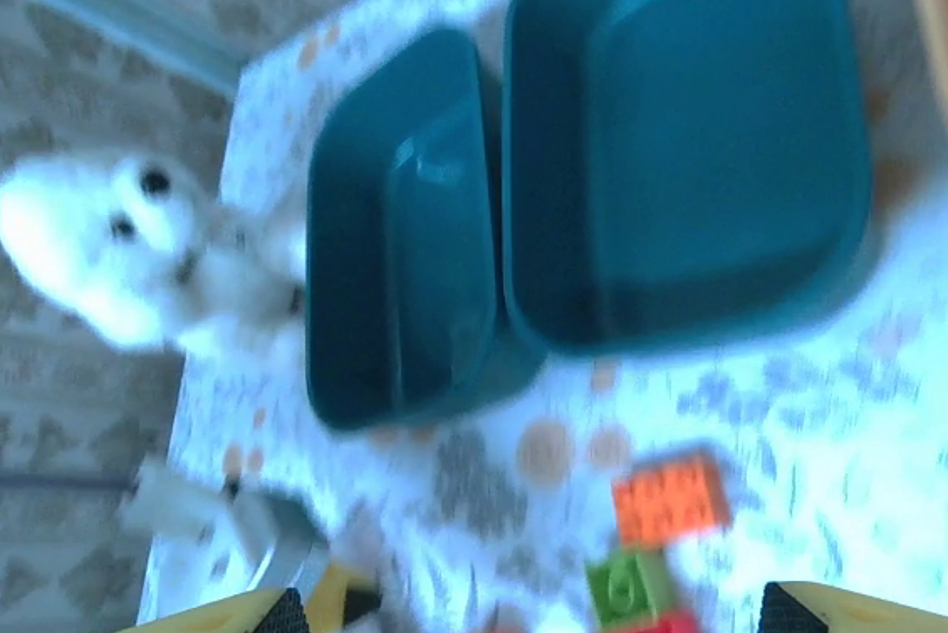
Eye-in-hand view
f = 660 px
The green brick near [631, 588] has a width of 0.036m.
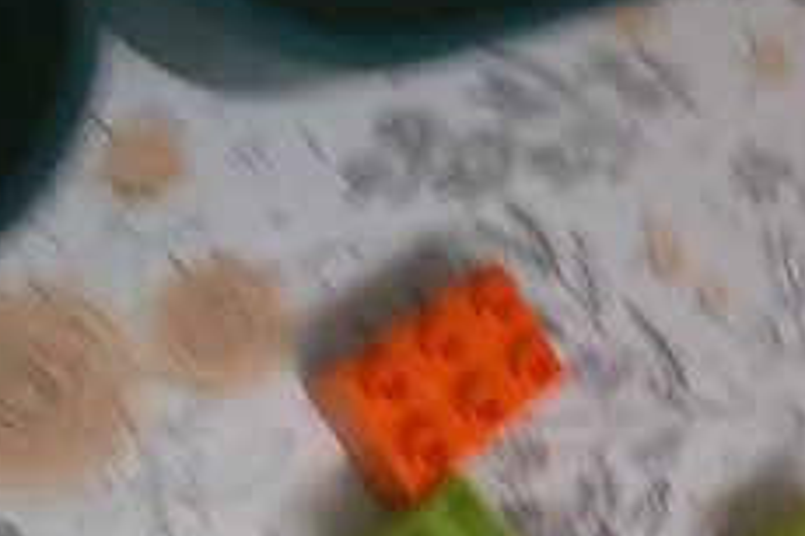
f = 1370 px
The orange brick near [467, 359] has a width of 0.031m.
